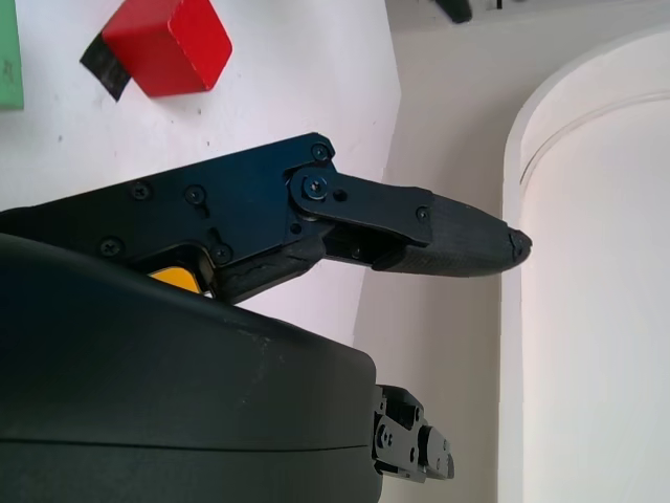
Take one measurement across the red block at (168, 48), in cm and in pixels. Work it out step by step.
True size ≈ 7.4 cm
Edge pixels: (110, 48), (231, 48)
Apparent size = 231 − 110 = 121 px
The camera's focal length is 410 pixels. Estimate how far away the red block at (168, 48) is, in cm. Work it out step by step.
Distance from the camera = focal length × true size / apparent size = 410 × 7.4 / 121 = 25.1 cm
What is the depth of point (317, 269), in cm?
59.3
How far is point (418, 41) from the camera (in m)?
1.50
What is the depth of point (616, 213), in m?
0.94
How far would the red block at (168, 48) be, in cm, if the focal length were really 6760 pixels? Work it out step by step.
Distance from the camera = focal length × true size / apparent size = 6760 × 7.4 / 121 = 413.4 cm
